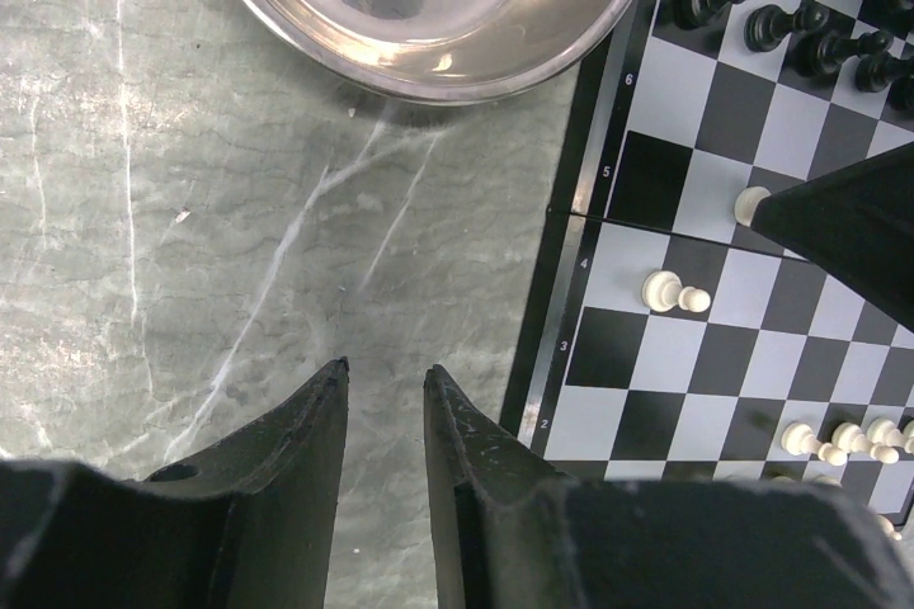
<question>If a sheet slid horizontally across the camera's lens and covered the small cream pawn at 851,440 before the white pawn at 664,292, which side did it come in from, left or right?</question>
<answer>Right.</answer>
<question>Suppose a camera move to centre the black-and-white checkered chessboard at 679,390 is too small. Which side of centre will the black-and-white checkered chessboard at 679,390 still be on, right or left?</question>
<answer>Right.</answer>
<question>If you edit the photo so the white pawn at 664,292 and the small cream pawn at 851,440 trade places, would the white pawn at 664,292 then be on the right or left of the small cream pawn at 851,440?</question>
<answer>Right.</answer>
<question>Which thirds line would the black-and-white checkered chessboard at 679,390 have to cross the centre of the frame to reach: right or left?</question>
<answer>Left.</answer>
